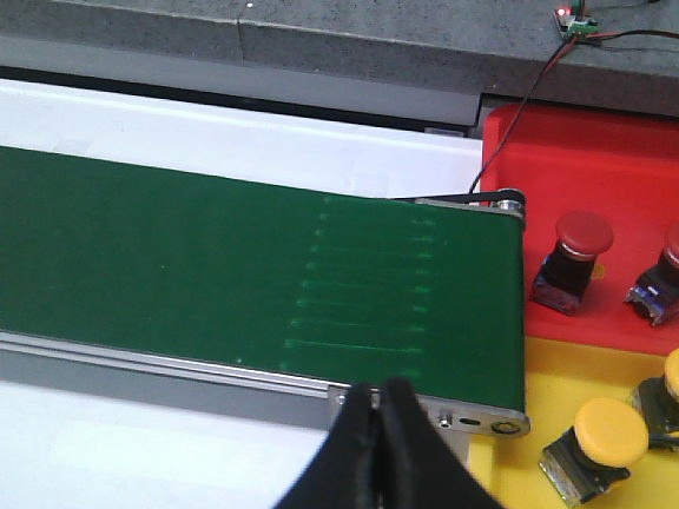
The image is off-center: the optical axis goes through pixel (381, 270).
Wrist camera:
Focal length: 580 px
Hey, could you tell me where the red button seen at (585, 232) sits relative to the gripper camera? Give me x, y, z in cm, with the axes defined as x forward, y left, z up.
Answer:
(39.7, -14.0, 2.6)
